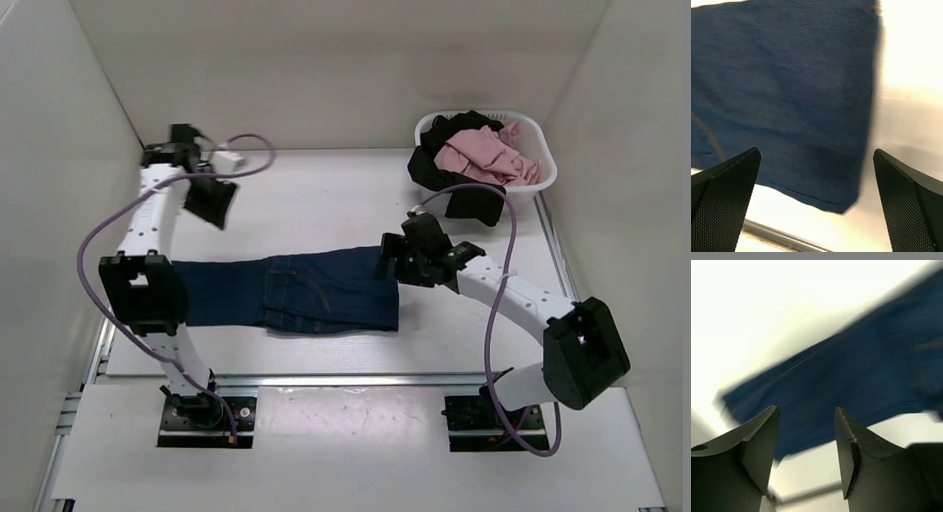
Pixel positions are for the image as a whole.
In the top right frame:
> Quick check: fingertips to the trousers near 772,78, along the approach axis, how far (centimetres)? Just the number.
10.3
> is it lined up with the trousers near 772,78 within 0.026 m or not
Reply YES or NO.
NO.
